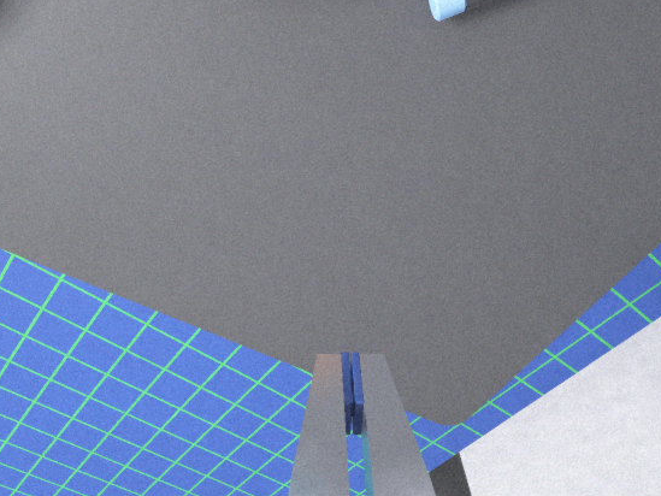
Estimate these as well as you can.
In camera coordinates, the point at <255, 455> has a depth of forty centimetres.
Comparing the point at <322, 66> and the point at <101, 341>, the more distant object is the point at <101, 341>.
The z-distance from the camera to the point at <539, 278> is thirty-one centimetres.
As far as I can tell, the point at <148, 75> is twenty-three centimetres from the camera.
The distance between the lens and the point at <229, 18> is twenty-two centimetres.
Looking through the camera, the point at <450, 154> is about twenty-six centimetres away.
